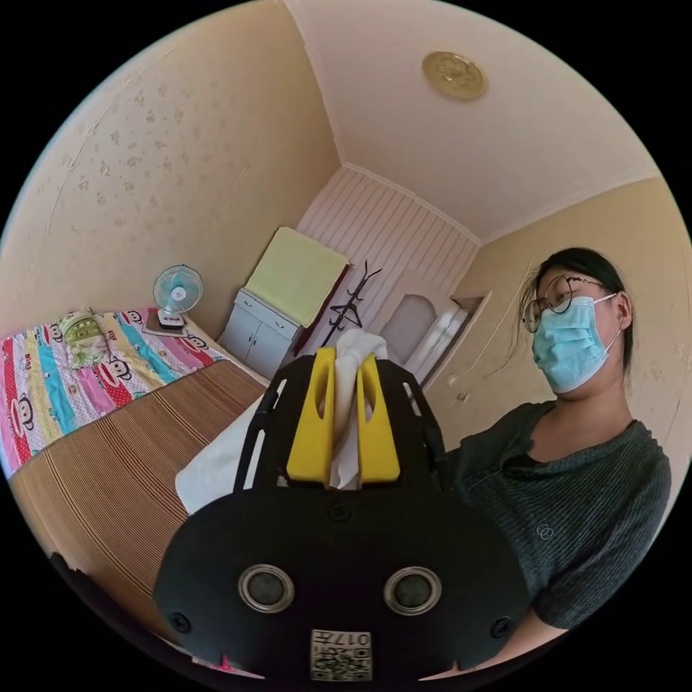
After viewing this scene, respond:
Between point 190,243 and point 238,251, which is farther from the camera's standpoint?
point 238,251

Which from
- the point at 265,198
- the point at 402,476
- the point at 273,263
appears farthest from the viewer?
the point at 273,263

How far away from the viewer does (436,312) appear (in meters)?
2.791

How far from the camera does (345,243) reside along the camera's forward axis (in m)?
2.701

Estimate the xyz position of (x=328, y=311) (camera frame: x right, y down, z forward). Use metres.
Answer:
(-0.273, -0.543, 2.651)

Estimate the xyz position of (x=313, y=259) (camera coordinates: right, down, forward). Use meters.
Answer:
(-0.449, -1.166, 2.375)

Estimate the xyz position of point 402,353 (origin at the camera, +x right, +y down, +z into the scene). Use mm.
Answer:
(778, 13, 2872)

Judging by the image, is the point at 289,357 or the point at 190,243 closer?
the point at 190,243

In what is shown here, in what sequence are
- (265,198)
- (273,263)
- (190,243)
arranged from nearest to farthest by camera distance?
(190,243)
(265,198)
(273,263)

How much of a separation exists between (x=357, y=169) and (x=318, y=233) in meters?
1.381

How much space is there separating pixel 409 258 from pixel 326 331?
1623 millimetres

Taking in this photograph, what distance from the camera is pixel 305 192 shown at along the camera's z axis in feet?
7.446

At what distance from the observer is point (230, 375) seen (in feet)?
4.047

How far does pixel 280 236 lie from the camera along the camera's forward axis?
2324mm

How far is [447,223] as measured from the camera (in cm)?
262.6

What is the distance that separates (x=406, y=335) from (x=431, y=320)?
44.8 centimetres

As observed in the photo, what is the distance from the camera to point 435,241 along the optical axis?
267.6 centimetres

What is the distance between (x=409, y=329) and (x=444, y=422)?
5.670 ft

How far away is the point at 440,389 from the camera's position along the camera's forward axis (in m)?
1.670

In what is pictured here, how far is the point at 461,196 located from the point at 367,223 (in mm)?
1429

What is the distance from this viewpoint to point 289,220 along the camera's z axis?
241.8 cm

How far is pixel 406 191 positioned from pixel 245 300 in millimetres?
2943
